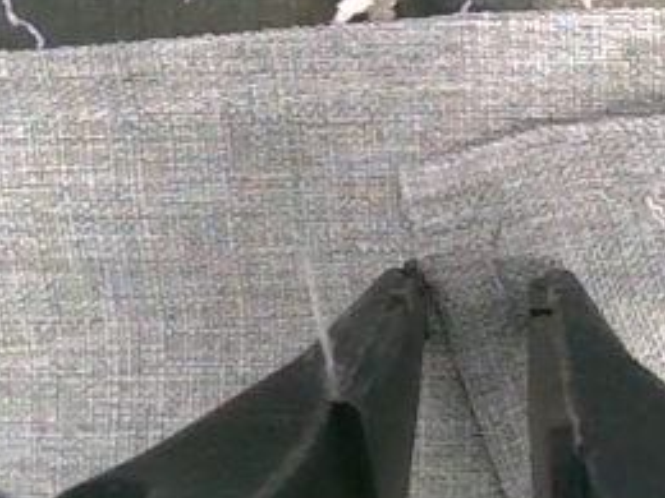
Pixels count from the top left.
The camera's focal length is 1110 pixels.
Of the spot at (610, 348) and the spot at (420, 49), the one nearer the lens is the spot at (610, 348).
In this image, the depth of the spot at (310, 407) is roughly 9.8 cm.
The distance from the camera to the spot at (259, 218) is 14.6 cm.
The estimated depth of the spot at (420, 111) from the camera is 14.2 cm.
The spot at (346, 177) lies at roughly 14.4 cm from the camera.
